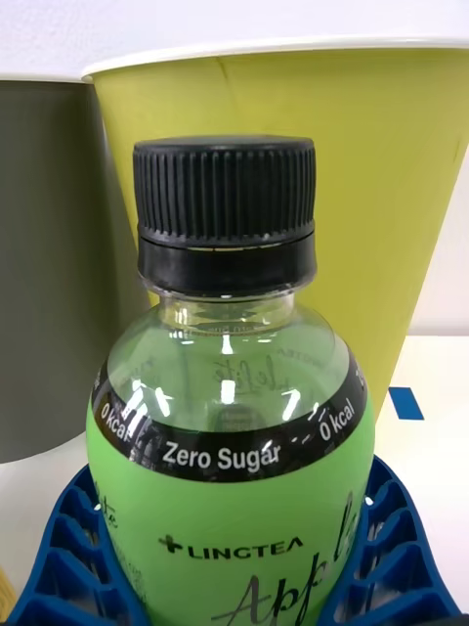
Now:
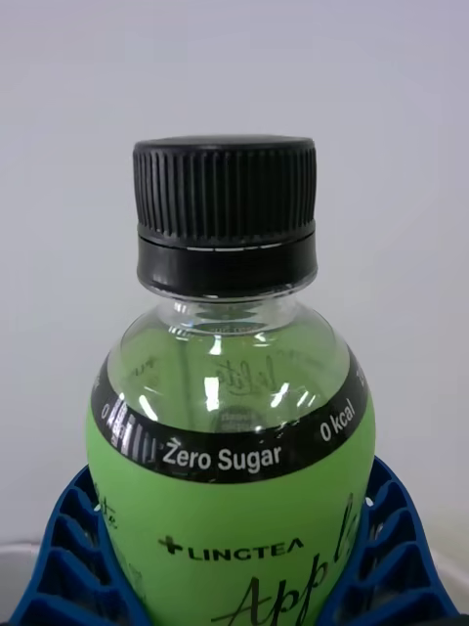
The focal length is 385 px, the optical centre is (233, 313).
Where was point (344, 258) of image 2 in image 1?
out of view
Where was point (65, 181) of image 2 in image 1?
out of view
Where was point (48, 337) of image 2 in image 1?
out of view
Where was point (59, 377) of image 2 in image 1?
out of view
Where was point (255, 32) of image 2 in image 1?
out of view
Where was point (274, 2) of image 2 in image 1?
out of view
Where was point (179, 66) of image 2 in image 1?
out of view
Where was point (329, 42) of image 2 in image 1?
out of view
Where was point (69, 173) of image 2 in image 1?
out of view
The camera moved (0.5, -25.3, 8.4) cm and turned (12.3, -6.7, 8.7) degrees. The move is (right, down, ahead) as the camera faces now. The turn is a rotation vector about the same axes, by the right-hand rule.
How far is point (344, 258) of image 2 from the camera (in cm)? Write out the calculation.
Same point in image 1: out of view, so can't triangulate
Depth ≈ 21.7 cm
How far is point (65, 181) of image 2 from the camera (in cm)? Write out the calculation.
Same point in image 1: out of view, so can't triangulate
Depth ≈ 22.0 cm
